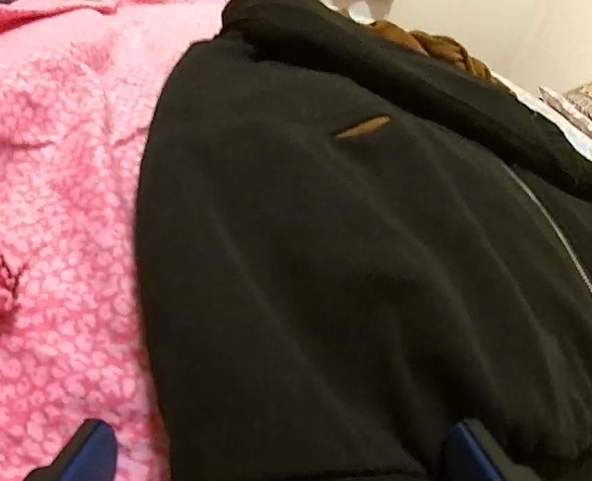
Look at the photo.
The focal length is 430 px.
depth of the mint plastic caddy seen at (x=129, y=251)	Not in this picture
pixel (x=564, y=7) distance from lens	181.9 cm
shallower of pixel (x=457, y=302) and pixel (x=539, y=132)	Pixel (x=457, y=302)
